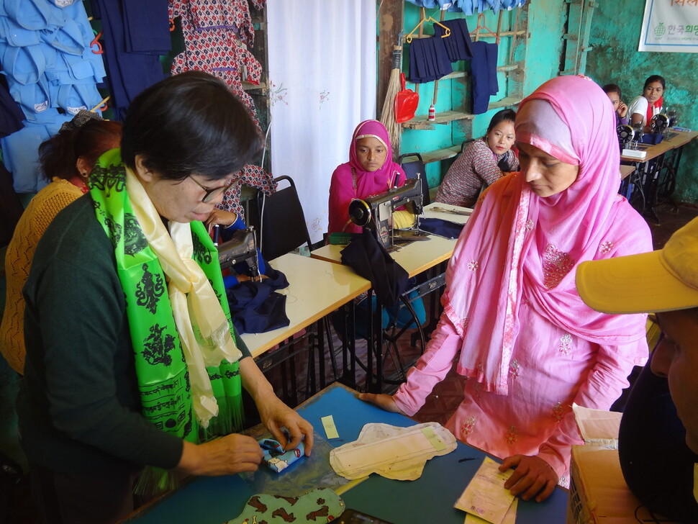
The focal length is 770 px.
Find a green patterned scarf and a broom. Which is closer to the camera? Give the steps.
Green patterned scarf: at (161, 324), depth ≈ 190.6 cm
Broom: at (391, 101), depth ≈ 466.0 cm
Depths: 190.6 < 466.0
Closer to the camera: green patterned scarf
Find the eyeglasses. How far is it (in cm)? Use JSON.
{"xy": [215, 189], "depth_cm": 184.3}
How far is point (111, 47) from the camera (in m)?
3.20
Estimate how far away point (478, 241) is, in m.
2.28
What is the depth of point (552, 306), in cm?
215.7
